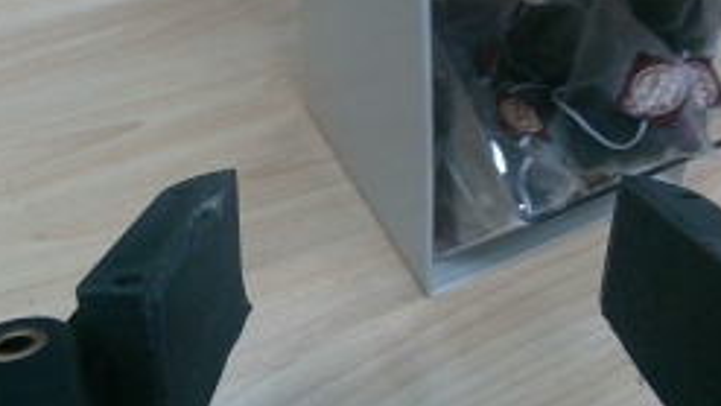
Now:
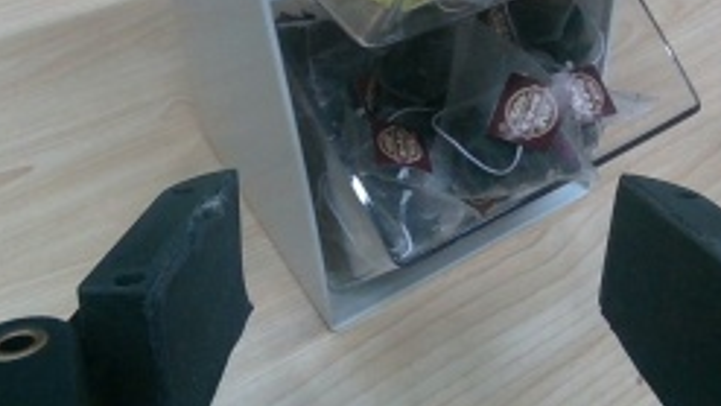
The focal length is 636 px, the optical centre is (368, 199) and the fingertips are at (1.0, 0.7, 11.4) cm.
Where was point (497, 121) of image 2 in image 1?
[624, 95]
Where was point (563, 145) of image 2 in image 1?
[686, 125]
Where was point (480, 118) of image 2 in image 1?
[601, 94]
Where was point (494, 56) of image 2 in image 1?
[617, 39]
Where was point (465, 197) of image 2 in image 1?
[578, 171]
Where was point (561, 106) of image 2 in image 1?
[687, 87]
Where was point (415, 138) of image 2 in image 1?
[535, 111]
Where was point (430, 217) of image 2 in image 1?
[545, 187]
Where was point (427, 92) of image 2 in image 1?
[545, 70]
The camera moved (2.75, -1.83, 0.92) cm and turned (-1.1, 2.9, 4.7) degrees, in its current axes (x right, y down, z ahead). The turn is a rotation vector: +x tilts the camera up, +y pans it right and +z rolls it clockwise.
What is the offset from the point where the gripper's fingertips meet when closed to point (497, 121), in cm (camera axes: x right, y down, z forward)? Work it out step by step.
In image 1: (624, 95)
Lens distortion: small
With the camera's turn undone = (624, 95) rotated by (1.1, -2.9, -4.7) degrees = (579, 65)
Parallax in x = 579 - 497 = 82 px
Pixels from centre = 579 - 368 = 211 px
Depth = (focal length × move right - pixels from centre × move ahead) / parallax = (636 × 2.75 - 211 × 0.92) / 82 = (1749 - 194.12) / 82 = 1554.88 / 82 = 19.0 cm
Right of the camera = (x - centre x) × depth / focal length = (497 - 368) × 19.0 / 636 = 3.9 cm
Down from the camera = (y - centre y) × depth / focal length = (121 - 199) × 19.0 / 636 = -2.3 cm
Offset = (right, down, depth) - fingertips = (3.9, -2.3, 19.0) - (1.0, 0.7, 11.4) = (2.9, -3.0, 7.6) cm
Is that point where the fingertips would close? no
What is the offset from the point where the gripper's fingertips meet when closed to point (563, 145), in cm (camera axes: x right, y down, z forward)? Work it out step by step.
In image 1: (686, 125)
Lens distortion: small
With the camera's turn undone = (686, 125) rotated by (1.1, -2.9, -4.7) degrees = (640, 90)
Parallax in x = 640 - 563 = 77 px
Pixels from centre = 640 - 368 = 272 px
Depth = (focal length × move right - pixels from centre × move ahead) / parallax = (636 × 2.75 - 272 × 0.92) / 77 = (1749 - 250.24) / 77 = 1498.76 / 77 = 19.5 cm
Right of the camera = (x - centre x) × depth / focal length = (563 - 368) × 19.5 / 636 = 6.0 cm
Down from the camera = (y - centre y) × depth / focal length = (145 - 199) × 19.5 / 636 = -1.7 cm
Offset = (right, down, depth) - fingertips = (6.0, -1.7, 19.5) - (1.0, 0.7, 11.4) = (5.0, -2.4, 8.1) cm
Is that point where the fingertips would close? no
